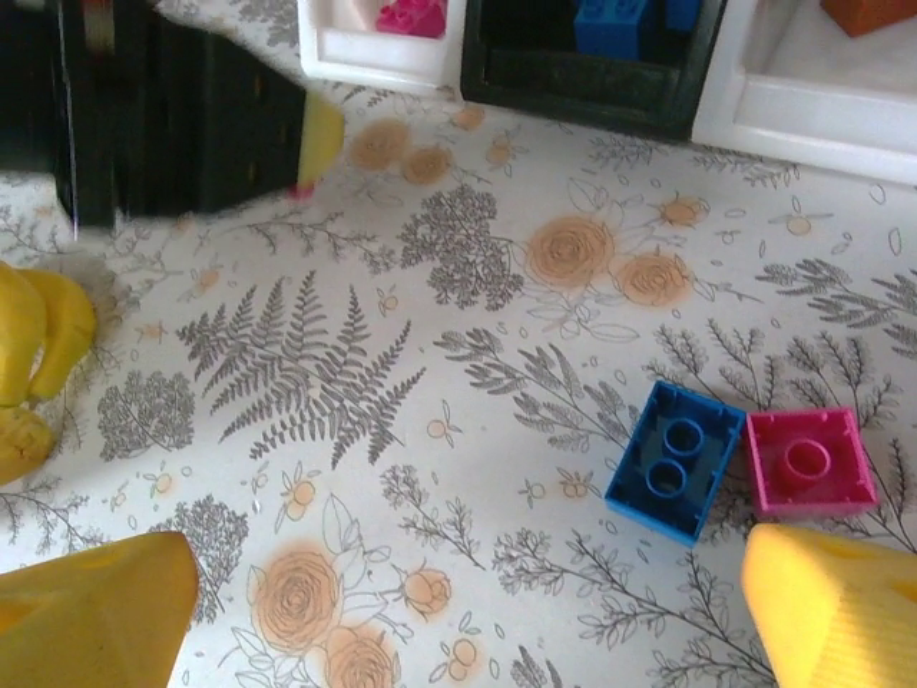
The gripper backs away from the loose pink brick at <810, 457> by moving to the left.
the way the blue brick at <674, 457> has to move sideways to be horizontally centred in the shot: left.
